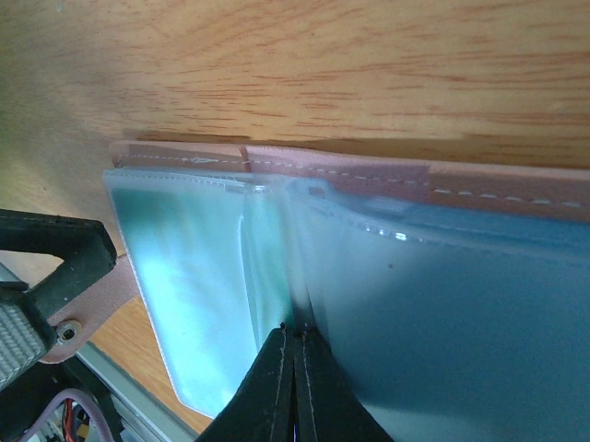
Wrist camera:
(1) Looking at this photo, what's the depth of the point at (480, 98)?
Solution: The camera sees the point at (480, 98) at a depth of 5.0 centimetres.
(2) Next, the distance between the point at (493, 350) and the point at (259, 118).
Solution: The distance separating the point at (493, 350) and the point at (259, 118) is roughly 6.2 centimetres.
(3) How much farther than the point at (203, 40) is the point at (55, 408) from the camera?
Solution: The depth of the point at (55, 408) exceeds that of the point at (203, 40) by 24.1 centimetres.
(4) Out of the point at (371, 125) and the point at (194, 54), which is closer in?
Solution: The nearer to the camera, of the point at (371, 125) and the point at (194, 54), is the point at (371, 125).
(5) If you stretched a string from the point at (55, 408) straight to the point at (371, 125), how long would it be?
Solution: A string stretched from the point at (55, 408) to the point at (371, 125) would measure 38.9 centimetres.
